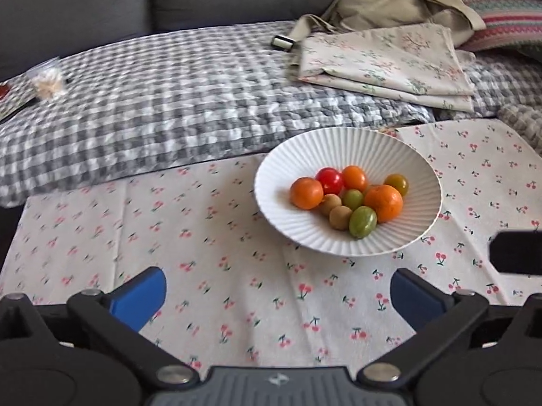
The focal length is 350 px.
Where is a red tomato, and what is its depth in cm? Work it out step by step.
Location: (329, 180)
Opposite edges: (323, 168), (338, 193)
Apparent size = √((338 − 323)² + (193 − 168)²) = 29 px
Real size ≈ 3.4 cm
Depth = focal length × real size ÷ apparent size = 350 × 3.4 ÷ 29 = 41.0 cm
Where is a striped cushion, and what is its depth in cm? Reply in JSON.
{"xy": [513, 8], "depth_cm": 55.1}
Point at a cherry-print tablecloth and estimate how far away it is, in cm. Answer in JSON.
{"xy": [235, 286], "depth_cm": 34.2}
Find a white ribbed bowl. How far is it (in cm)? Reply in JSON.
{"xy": [419, 173], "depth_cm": 40.1}
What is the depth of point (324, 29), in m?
0.738
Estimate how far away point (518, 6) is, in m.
0.547
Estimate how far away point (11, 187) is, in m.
0.447
